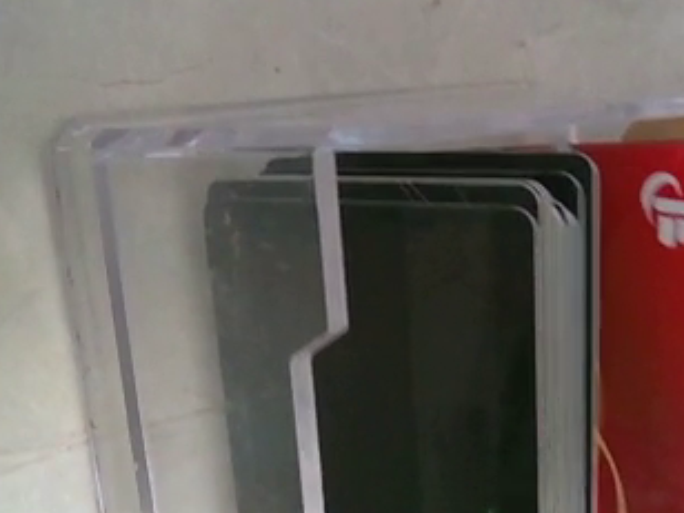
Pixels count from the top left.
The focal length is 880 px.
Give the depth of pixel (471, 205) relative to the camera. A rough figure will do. 0.11 m
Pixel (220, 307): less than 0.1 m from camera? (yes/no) no
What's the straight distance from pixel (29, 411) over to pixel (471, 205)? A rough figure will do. 0.07 m
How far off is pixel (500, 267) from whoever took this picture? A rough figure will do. 0.11 m
